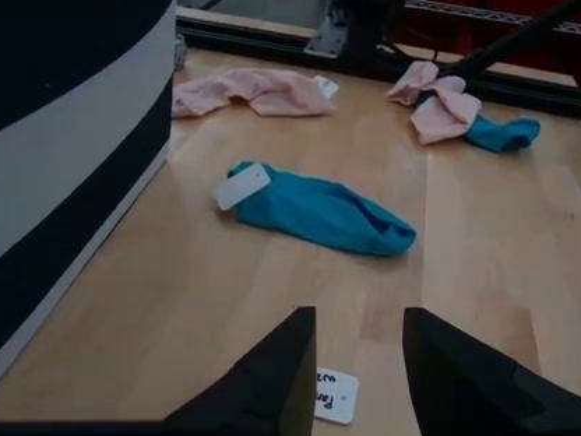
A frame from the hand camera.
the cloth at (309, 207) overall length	14.5 cm
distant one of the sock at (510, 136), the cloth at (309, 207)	The sock
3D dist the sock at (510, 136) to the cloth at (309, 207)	28.9 cm
